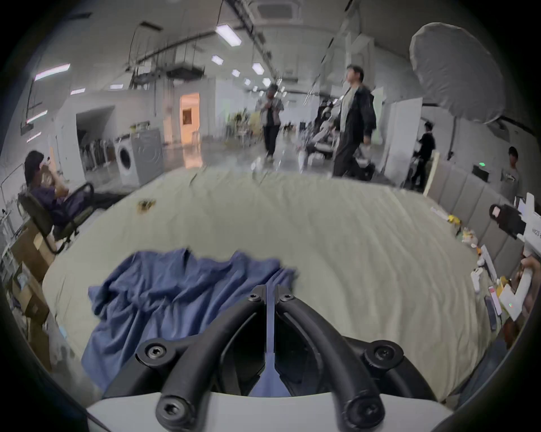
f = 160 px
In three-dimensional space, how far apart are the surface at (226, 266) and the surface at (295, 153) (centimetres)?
approximately 430.2 centimetres
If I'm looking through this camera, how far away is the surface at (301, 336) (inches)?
approximately 2.4 inches
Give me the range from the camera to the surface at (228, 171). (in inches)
approximately 35.8 inches
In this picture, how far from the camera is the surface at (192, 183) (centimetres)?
approximately 72.6 centimetres
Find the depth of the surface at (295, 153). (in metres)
approximately 4.135 metres
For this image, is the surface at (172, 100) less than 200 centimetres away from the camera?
no
